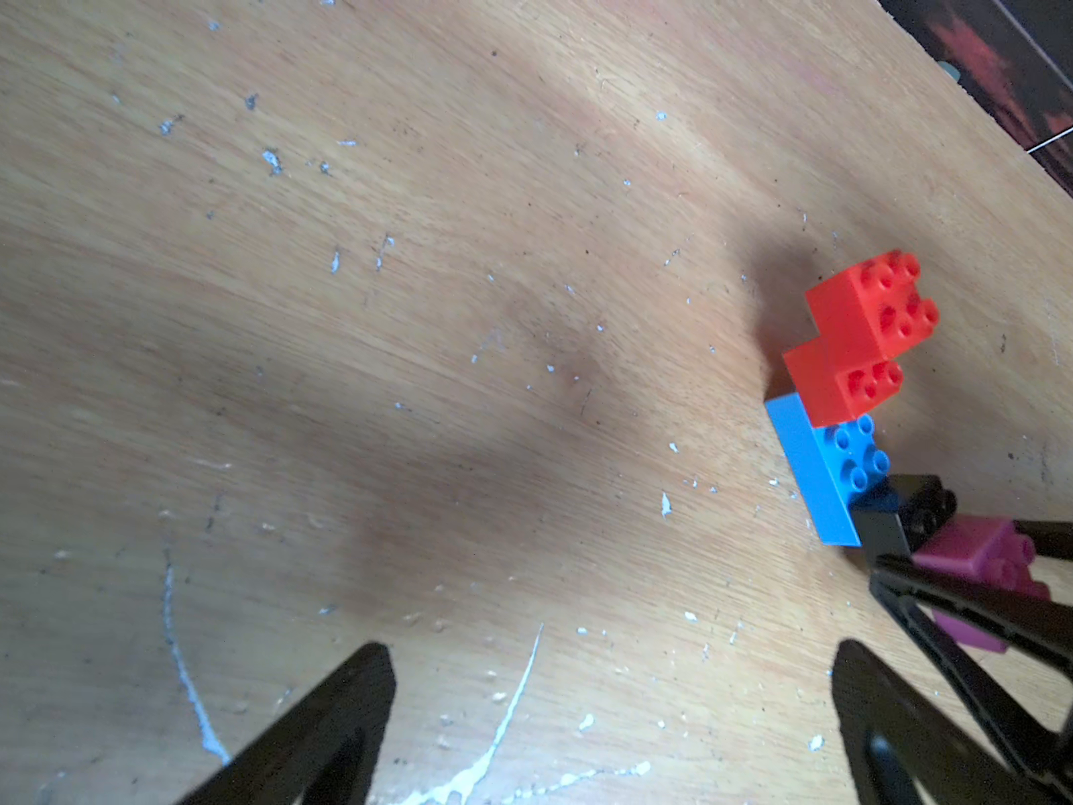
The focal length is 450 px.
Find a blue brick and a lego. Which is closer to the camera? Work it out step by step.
Blue brick: at (839, 462), depth ≈ 18.4 cm
Lego: at (978, 549), depth ≈ 16.0 cm
Comparison: 16.0 < 18.4
Closer to the camera: lego
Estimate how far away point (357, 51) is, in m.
0.155
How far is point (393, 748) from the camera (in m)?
0.124
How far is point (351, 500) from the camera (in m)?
0.130
